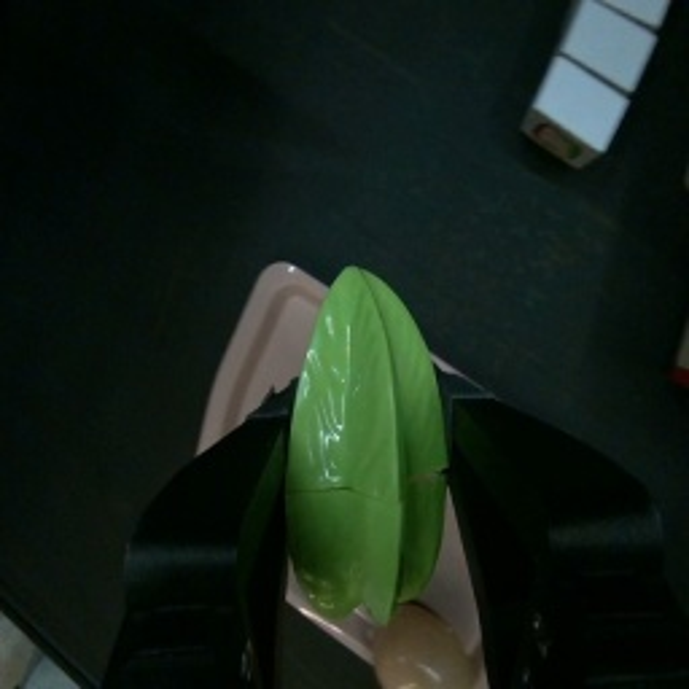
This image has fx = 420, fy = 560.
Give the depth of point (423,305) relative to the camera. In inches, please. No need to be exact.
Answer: 11 inches
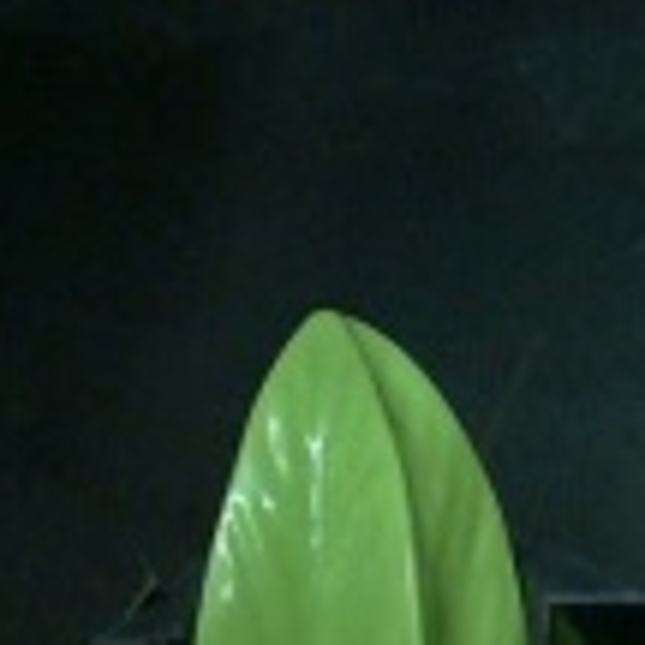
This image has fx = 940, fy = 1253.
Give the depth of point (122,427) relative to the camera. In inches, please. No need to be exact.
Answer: 9 inches
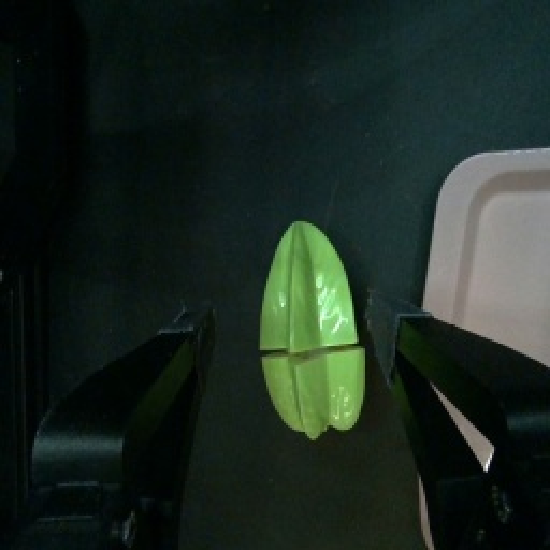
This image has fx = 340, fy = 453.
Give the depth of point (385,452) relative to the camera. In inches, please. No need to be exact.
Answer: 7 inches
